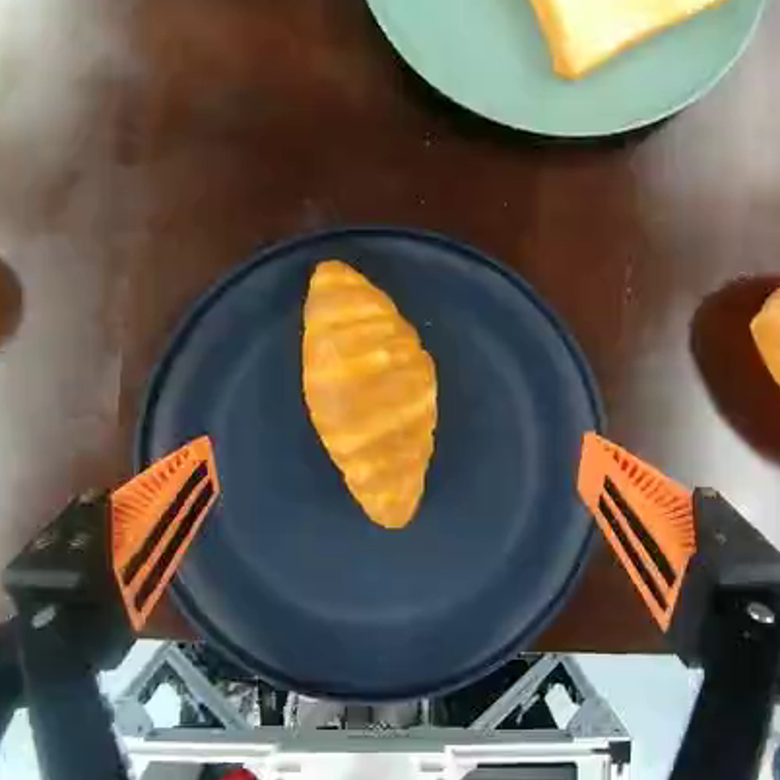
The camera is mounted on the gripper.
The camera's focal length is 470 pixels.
(1) between the light green plate at column 427, row 33 and the croissant which is further from camera
Solution: light green plate
(2) Tell me how long the croissant is, end to end. Answer in cm. Digits only.
Solution: 12.6
(3) check: width of the croissant < 10 centimetres? (yes/no)
Solution: Yes
